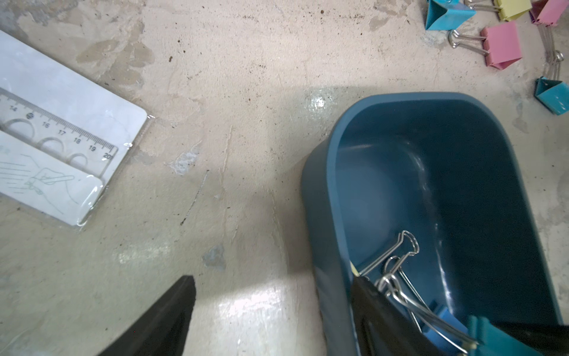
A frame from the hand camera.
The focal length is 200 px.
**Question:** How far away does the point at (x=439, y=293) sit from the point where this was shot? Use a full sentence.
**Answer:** Judging by eye, the point at (x=439, y=293) is 7.2 inches from the camera.

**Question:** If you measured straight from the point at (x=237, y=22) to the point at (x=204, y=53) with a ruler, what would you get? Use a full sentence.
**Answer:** In the real scene, the point at (x=237, y=22) and the point at (x=204, y=53) are separated by 1.6 inches, point to point.

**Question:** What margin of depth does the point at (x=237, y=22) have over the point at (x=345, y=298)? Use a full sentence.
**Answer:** The point at (x=237, y=22) is farther from the camera than the point at (x=345, y=298) by 3.0 inches.

